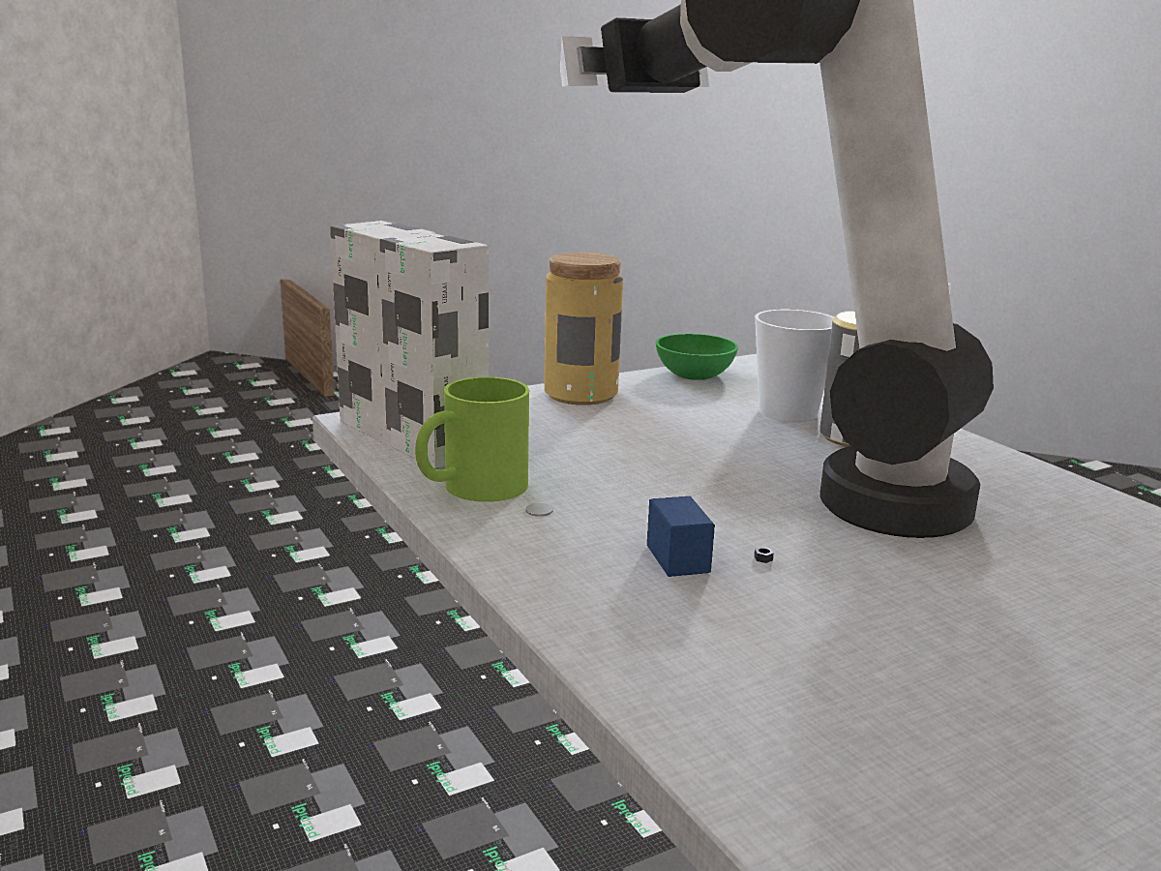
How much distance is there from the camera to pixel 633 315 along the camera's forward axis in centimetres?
386.4

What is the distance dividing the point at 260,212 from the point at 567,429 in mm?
3489

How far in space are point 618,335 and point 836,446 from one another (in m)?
0.26

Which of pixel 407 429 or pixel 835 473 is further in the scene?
pixel 407 429

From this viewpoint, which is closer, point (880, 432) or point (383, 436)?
point (880, 432)

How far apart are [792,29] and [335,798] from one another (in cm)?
157.6

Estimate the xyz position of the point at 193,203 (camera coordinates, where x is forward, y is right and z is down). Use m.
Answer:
(4.234, -1.565, -0.936)

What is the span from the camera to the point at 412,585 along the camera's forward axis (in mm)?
2589

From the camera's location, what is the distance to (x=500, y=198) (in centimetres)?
386.7

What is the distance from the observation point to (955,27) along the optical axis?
3.25 metres

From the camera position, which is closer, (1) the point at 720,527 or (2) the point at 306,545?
(1) the point at 720,527

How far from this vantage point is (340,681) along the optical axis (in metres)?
2.19

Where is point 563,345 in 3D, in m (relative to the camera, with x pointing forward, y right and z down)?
(1.096, -0.018, -0.095)

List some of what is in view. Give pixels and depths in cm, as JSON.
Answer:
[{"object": "coin", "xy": [539, 509], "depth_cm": 85.9}, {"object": "nut", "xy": [763, 555], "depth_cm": 78.4}]

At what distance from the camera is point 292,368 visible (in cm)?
426.2

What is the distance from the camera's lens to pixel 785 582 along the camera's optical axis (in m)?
0.76

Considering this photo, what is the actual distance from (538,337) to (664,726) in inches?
136.20

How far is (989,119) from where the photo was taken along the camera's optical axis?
331.0 centimetres
